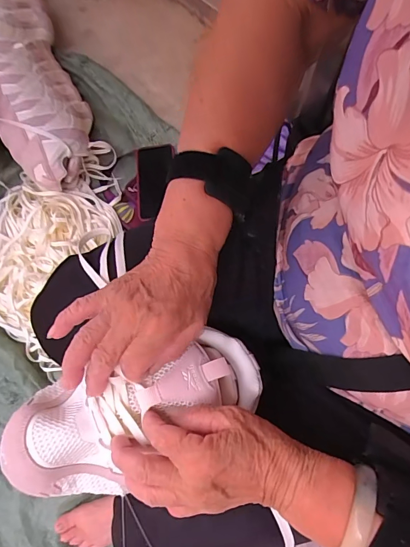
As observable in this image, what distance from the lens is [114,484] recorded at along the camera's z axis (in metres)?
0.302

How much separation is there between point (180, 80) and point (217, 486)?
3.035 feet

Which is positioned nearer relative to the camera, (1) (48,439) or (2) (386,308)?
(2) (386,308)

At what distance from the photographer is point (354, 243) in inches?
10.40

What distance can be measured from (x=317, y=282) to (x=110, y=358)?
0.568ft

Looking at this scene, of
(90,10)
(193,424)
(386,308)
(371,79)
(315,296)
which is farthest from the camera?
(90,10)

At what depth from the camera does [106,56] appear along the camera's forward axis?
993mm

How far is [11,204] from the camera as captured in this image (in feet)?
2.706

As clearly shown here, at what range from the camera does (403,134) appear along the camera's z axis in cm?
20.6

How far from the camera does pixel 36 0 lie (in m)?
0.947

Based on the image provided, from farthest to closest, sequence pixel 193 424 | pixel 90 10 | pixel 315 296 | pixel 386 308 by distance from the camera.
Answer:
1. pixel 90 10
2. pixel 315 296
3. pixel 193 424
4. pixel 386 308

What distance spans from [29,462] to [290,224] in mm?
293

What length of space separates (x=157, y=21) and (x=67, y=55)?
0.787ft

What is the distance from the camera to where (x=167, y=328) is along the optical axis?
25.6 cm

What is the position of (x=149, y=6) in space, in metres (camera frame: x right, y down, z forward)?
(-0.137, -0.652, 1.038)

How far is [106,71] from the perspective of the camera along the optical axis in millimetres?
963

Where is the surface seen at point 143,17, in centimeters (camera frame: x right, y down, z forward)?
(-14.7, -61.0, 101.0)

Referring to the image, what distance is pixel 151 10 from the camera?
102.8 cm

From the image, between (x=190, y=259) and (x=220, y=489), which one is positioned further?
(x=190, y=259)

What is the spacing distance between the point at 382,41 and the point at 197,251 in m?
0.159

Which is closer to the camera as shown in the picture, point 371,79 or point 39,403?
point 371,79

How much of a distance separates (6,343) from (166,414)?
0.564m

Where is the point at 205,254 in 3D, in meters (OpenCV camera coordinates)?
(0.001, -0.012, 0.287)
